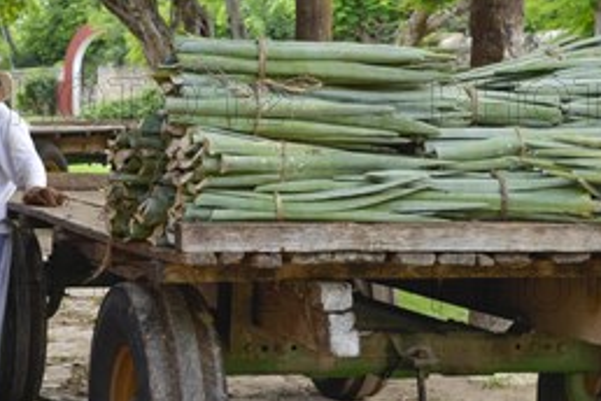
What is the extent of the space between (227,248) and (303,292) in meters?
0.62

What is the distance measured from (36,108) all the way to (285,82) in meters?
58.3

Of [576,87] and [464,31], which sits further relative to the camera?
[464,31]

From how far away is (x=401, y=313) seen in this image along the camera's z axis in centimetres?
677

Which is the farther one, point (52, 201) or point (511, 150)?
point (52, 201)

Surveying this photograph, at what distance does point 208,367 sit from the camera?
5345 millimetres

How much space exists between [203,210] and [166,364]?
750 millimetres

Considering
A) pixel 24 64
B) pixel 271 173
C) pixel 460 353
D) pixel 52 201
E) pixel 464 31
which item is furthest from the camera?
pixel 24 64

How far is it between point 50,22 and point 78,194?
209 ft

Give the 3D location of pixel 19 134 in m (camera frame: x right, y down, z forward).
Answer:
(-1.36, -0.32, 7.63)

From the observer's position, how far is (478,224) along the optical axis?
5040 millimetres

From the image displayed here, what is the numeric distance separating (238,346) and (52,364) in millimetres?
4157

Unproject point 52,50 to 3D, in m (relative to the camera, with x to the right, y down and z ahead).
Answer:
(-11.32, -6.86, 72.08)

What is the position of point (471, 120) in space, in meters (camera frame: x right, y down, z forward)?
(0.57, -0.27, 5.38)

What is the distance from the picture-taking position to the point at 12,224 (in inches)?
305

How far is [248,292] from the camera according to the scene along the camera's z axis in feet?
19.0

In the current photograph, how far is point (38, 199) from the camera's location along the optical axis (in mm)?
7304

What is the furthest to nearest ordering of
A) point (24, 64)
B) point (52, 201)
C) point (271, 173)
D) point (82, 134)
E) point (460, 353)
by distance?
point (24, 64) > point (82, 134) > point (52, 201) > point (460, 353) > point (271, 173)

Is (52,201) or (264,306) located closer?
(264,306)

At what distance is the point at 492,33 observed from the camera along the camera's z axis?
8.02 metres

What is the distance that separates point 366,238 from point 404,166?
352 mm

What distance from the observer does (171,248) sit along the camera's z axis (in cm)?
494

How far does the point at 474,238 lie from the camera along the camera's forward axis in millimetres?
5000
